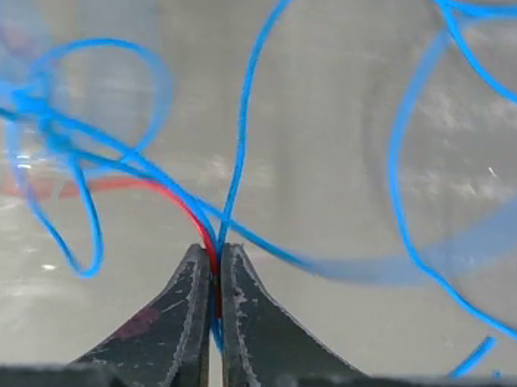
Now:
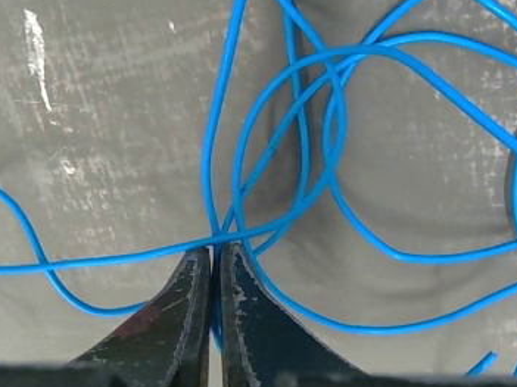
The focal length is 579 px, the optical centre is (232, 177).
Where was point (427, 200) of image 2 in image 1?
out of view
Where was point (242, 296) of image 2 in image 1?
on the gripper
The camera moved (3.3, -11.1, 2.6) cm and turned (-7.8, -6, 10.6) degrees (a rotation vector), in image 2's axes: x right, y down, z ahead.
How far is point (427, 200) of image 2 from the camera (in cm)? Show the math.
In image 1: out of view, so can't triangulate
Depth ≈ 14.6 cm
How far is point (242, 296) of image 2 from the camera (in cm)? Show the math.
In image 1: it moves with the camera, so can't triangulate
Depth ≈ 10.5 cm
